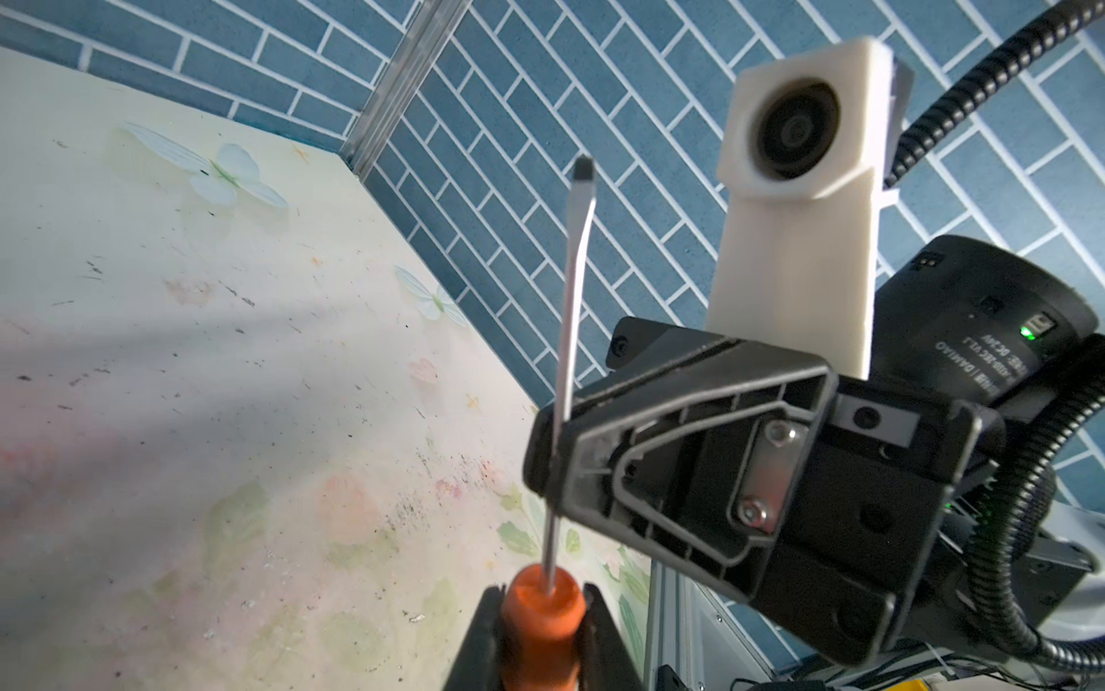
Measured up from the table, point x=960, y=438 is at 10.8 inches.
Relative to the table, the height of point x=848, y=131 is 11.6 inches.
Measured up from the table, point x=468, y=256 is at 1.3 inches.
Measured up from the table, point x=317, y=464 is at 0.0 inches.
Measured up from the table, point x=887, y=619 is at 9.4 inches.
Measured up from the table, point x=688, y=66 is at 15.1 inches.
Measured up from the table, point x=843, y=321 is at 10.7 inches.
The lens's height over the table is 9.8 inches.
